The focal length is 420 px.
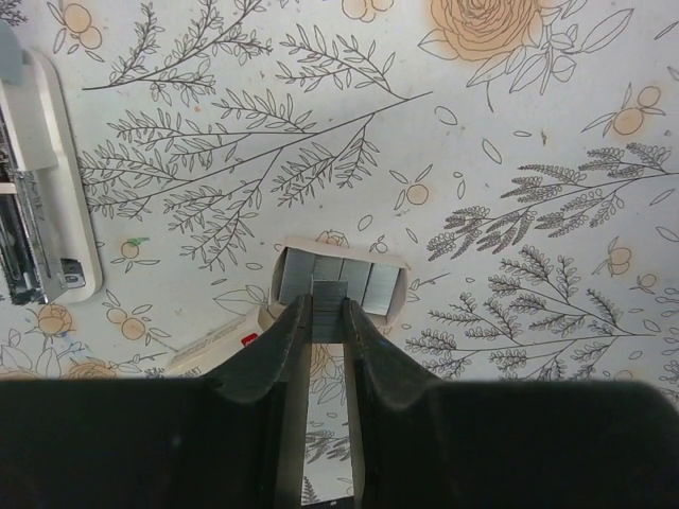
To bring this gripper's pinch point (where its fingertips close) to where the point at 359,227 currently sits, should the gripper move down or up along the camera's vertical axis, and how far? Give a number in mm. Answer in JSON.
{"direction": "up", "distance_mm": 32}

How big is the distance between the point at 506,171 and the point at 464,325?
7.5 cm

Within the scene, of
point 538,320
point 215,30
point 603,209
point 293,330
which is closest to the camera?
point 293,330

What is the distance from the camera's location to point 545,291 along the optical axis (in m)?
0.195

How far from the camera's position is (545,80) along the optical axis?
0.532 feet

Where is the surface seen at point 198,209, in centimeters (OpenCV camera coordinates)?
(-5.8, -2.1, 18.3)

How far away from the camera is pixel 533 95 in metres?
0.164

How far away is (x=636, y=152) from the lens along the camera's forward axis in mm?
172

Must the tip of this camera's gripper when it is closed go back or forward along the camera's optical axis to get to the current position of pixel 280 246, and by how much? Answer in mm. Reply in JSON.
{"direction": "forward", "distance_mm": 39}

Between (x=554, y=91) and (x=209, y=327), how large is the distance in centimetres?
18.3

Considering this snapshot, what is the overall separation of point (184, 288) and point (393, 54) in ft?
0.450

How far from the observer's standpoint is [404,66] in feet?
0.528

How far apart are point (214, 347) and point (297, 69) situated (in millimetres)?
123

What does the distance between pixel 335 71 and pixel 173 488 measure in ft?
0.526

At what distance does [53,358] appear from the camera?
21.2cm

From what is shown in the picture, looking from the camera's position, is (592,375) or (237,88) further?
(592,375)

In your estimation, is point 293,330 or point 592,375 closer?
point 293,330

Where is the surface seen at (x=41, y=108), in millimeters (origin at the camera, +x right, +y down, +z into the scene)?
(-111, -57, 157)

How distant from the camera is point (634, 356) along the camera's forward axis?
208mm

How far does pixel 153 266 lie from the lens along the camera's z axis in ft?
0.632

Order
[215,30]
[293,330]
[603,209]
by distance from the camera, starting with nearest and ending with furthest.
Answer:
[293,330] < [215,30] < [603,209]

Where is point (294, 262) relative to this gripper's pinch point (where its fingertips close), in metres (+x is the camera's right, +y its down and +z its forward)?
(-0.014, -0.016, 0.029)

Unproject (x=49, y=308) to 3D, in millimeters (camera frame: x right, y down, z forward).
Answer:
(-138, 24, 202)

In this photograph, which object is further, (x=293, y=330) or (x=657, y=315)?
(x=657, y=315)

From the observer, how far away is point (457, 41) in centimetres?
15.8

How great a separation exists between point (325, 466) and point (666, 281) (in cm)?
19.9

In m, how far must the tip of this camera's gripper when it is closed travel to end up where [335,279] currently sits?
0.034
